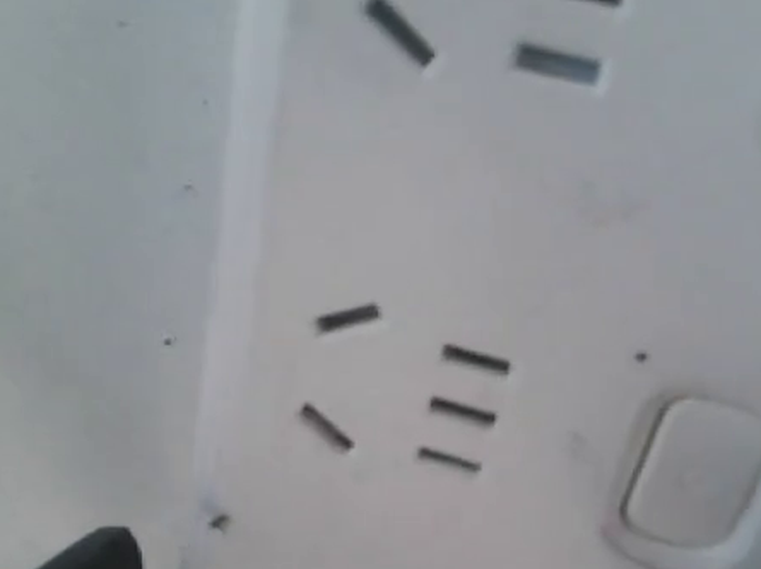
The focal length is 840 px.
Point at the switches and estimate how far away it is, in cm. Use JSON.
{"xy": [696, 474], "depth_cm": 8.5}
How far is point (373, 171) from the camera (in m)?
0.080
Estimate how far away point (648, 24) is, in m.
0.069
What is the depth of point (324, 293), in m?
0.086
